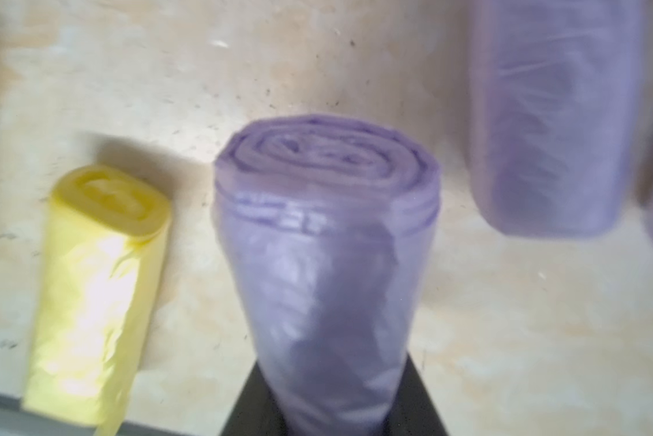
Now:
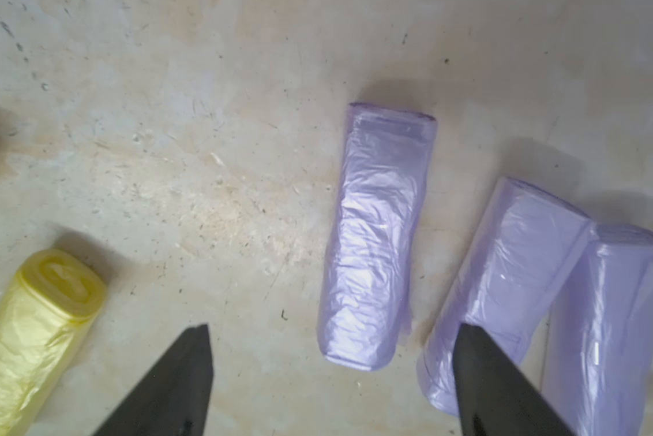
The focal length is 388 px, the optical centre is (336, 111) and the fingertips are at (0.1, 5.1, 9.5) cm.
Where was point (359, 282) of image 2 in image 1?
[545, 96]
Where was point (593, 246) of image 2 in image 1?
out of view
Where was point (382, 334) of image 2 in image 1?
[602, 176]
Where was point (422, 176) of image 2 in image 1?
out of view
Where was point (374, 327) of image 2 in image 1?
[587, 167]
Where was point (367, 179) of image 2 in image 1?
out of view
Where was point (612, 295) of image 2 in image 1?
out of view
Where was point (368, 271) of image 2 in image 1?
[561, 71]
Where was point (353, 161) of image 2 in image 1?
out of view
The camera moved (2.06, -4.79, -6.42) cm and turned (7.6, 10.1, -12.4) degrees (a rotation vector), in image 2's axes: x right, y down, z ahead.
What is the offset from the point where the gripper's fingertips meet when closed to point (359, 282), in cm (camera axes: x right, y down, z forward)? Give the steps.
In image 1: (545, 96)
Lens distortion: small, but non-square pixels can throw off triangulation
Estimated depth ≈ 15.8 cm
Right of the camera ≈ 0.9 cm
Down from the camera ≈ 6.5 cm
From the fingertips = (right, down, depth) - fingertips = (0.9, 6.5, 15.8) - (0.1, 5.1, 9.5) = (0.8, 1.4, 6.3) cm
Would the fingertips close on that exact spot? no
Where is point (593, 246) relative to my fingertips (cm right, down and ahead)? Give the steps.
In image 1: out of view, so can't triangulate
Estimated depth ≈ 16.1 cm
Right of the camera ≈ 10.7 cm
Down from the camera ≈ 5.2 cm
From the fingertips = (right, down, depth) - fingertips = (10.7, 5.2, 16.1) - (0.1, 5.1, 9.5) = (10.6, 0.1, 6.6) cm
Would the fingertips close on that exact spot? no
